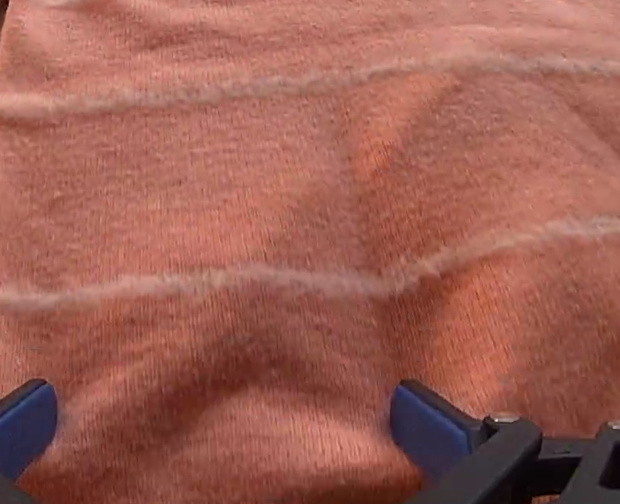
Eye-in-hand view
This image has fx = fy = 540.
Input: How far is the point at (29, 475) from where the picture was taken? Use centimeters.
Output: 12.8 cm.
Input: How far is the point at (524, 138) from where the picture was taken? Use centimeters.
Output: 20.5 cm.
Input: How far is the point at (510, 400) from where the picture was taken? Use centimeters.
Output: 14.9 cm.
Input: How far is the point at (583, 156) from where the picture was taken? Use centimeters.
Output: 20.5 cm.
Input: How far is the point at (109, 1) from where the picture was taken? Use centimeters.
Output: 24.4 cm.
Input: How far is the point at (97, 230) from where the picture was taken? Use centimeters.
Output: 17.3 cm.
